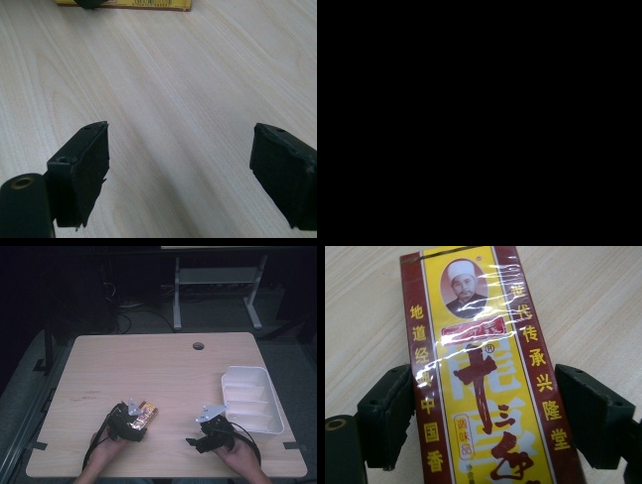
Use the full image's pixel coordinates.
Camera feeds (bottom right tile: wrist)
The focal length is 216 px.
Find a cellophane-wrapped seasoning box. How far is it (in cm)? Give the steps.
Pixel: (487, 390)
Edge pixels: (413, 376), (549, 360)
Size in the image = √((549 − 413)² + (376 − 360)²) = 137 px
True size ≈ 5.3 cm
Depth = focal length × true size / size in the image = 216 × 5.3 / 137 = 8.4 cm
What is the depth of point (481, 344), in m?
0.09
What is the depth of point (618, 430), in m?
0.06
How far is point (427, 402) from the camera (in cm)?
8.1
